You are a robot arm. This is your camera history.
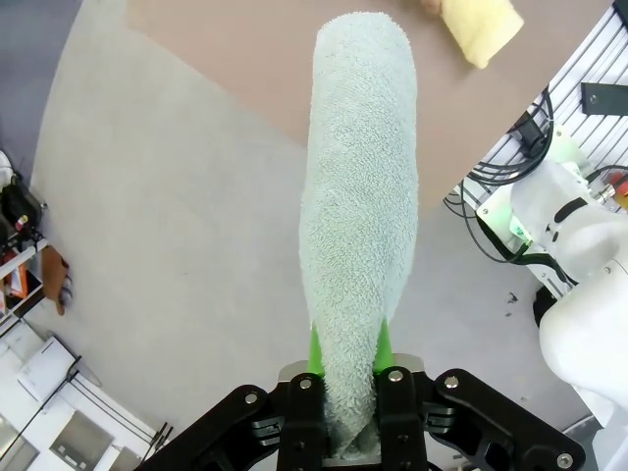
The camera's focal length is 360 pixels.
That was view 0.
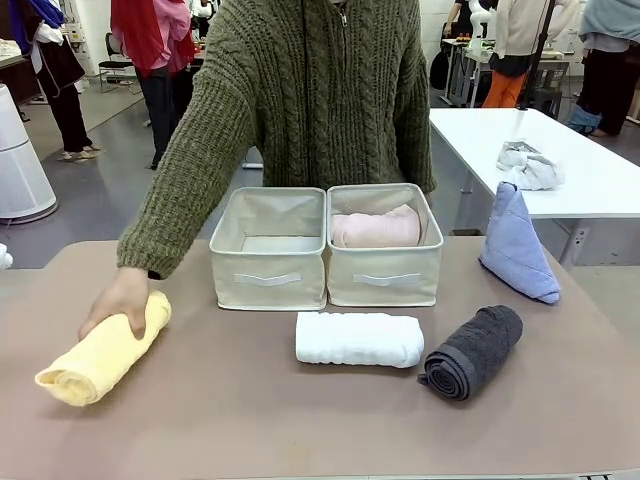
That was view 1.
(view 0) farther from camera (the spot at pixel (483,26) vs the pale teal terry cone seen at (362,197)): The spot at pixel (483,26).
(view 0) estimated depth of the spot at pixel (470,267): 5 feet.
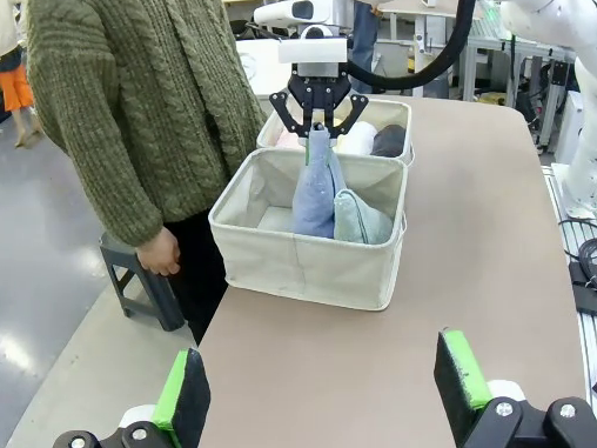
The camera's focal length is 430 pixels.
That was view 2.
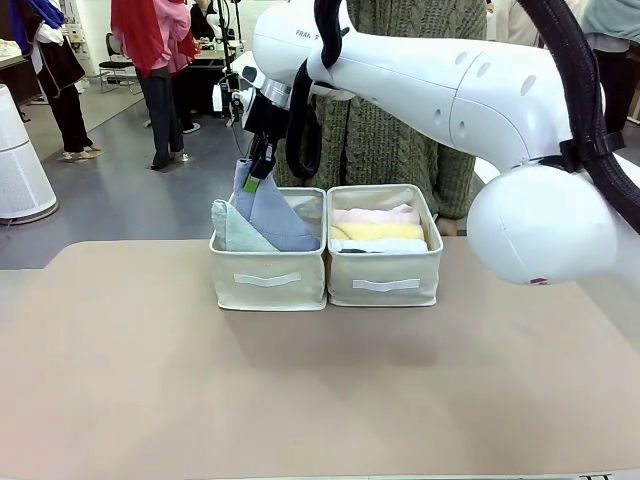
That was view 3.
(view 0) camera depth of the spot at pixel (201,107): 5 feet.
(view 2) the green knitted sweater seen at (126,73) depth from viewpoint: 2 feet.
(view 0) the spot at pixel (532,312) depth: 5 feet.
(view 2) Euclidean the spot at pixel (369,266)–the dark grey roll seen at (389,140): 1 foot.
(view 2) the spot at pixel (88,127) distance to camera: 2 feet.
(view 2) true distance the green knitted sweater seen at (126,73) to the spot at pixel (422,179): 2 feet.
